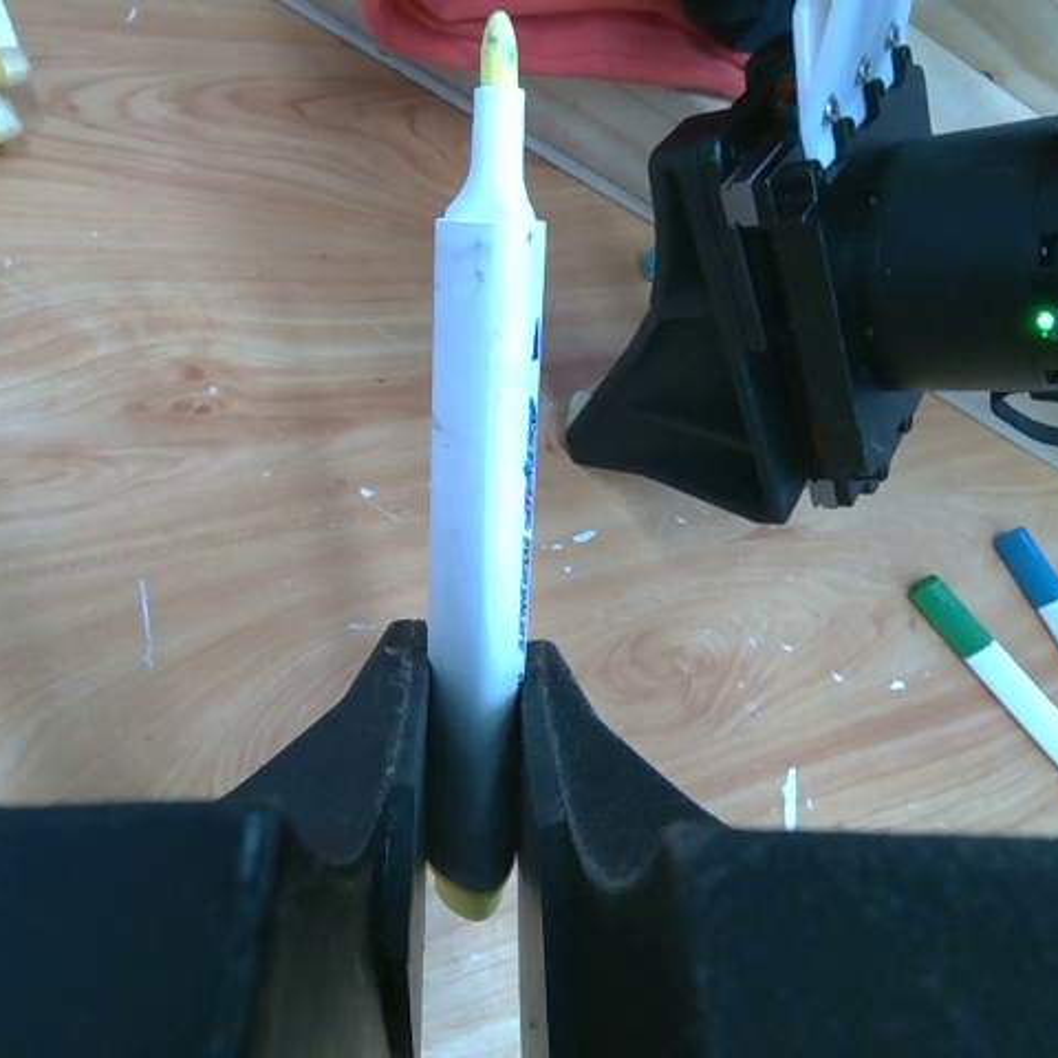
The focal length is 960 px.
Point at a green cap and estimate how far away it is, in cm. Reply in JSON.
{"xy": [931, 596], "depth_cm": 33.6}
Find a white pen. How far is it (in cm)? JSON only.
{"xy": [490, 232], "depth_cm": 9.9}
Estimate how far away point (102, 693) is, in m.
0.23
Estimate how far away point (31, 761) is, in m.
0.22
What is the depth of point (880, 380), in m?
0.22
